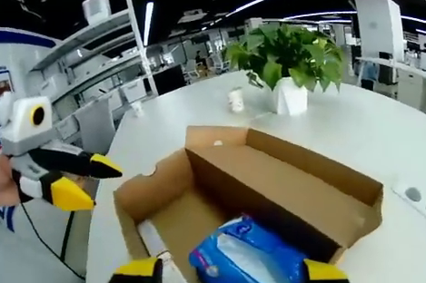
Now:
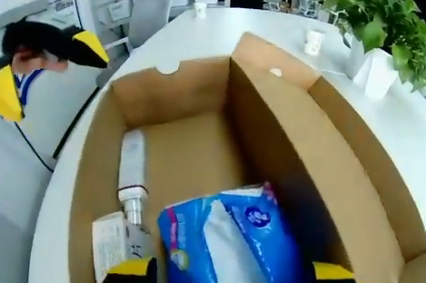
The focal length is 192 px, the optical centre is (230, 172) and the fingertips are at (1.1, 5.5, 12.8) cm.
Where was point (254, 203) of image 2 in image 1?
[239, 224]
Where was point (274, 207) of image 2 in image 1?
[251, 220]
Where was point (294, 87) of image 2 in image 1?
[235, 147]
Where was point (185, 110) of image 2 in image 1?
[171, 195]
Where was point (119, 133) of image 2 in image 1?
[134, 227]
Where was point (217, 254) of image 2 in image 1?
[232, 256]
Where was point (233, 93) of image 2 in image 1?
[198, 170]
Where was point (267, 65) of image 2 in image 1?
[210, 142]
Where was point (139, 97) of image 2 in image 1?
[136, 199]
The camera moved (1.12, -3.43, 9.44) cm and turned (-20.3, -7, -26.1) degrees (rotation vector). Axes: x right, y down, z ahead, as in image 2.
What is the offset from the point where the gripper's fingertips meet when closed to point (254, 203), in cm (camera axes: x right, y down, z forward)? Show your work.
Match in image 1: (239, 224)
Lens distortion: small
With the camera's turn undone = (239, 224) rotated by (20.3, 7, 26.1) degrees = (253, 161)
Shift in y = 161 - 203 = -42 px
Pixels from centre = 161 - 172 = -11 px
Depth = (focal length * move down - pixels from centre * move ahead) / shift = (192 * (-3.43) - (-11) * 9.44) / (-42) = (-658.56 - (-103.84)) / (-42) = -554.72 / (-42) = 13.2 cm
Right of the camera = (x - centre x) * depth / focal length = (254 - 230) * 13.2 / 192 = 1.6 cm
Down from the camera = (y - centre y) * depth / focal length = (203 - 172) * 13.2 / 192 = 2.1 cm
From the fingertips = (right, down, depth) - fingertips = (1.6, 2.1, 13.2) - (1.1, 5.5, 12.8) = (0.5, -3.4, 0.4) cm
Would the fingertips close on that exact spot? no
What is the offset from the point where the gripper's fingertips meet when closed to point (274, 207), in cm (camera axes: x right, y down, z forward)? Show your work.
Match in image 1: (251, 220)
Lens distortion: small
With the camera's turn undone = (251, 220) rotated by (20.3, 7, 26.1) degrees = (266, 163)
Shift in y = 163 - 207 = -44 px
Pixels from centre = 163 - 172 = -9 px
Depth = (focal length * move down - pixels from centre * move ahead) / shift = (192 * (-3.43) - (-9) * 9.44) / (-44) = (-658.56 - (-84.96)) / (-44) = -573.6 / (-44) = 13.0 cm
Right of the camera = (x - centre x) * depth / focal length = (274 - 230) * 13.0 / 192 = 3.0 cm
Down from the camera = (y - centre y) * depth / focal length = (207 - 172) * 13.0 / 192 = 2.4 cm
From the fingertips = (right, down, depth) - fingertips = (3.0, 2.4, 13.0) - (1.1, 5.5, 12.8) = (1.9, -3.1, 0.2) cm
Would the fingertips close on that exact spot? no
